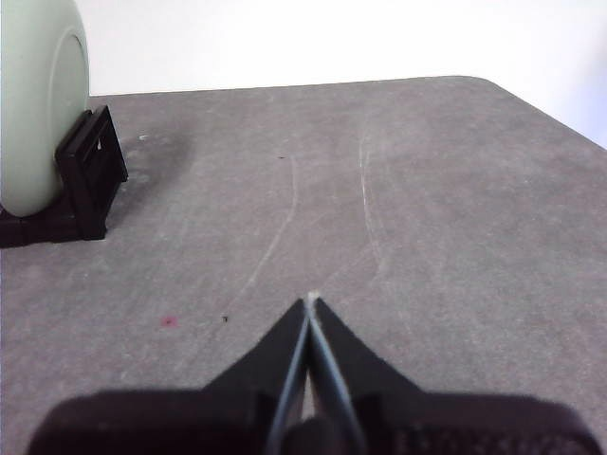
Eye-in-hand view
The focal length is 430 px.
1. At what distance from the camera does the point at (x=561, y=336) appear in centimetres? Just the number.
26.7
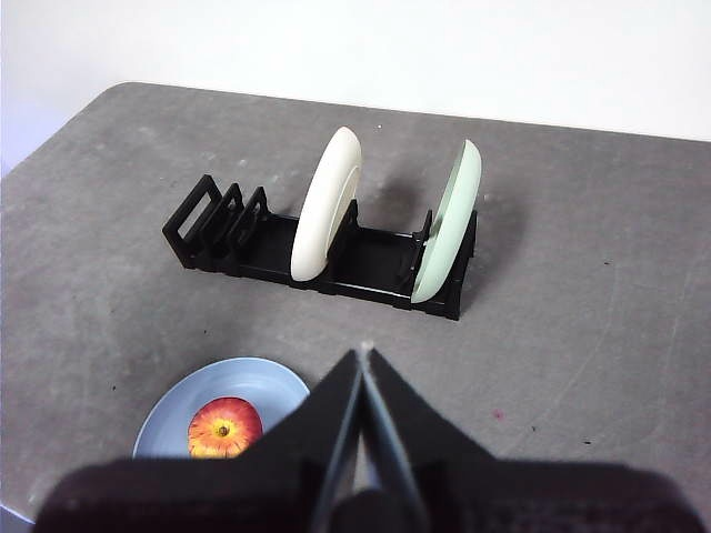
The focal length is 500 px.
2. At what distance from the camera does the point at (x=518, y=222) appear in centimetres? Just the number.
70.5
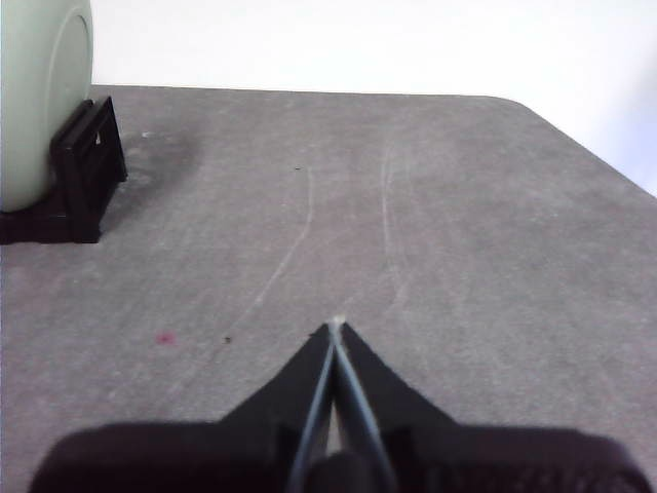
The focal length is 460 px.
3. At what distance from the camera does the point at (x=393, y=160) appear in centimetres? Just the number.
52.2
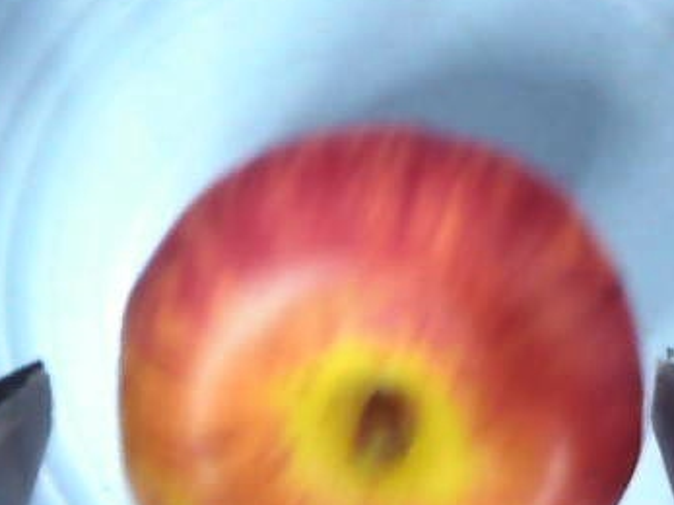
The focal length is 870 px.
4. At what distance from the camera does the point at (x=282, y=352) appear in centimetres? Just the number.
11.4
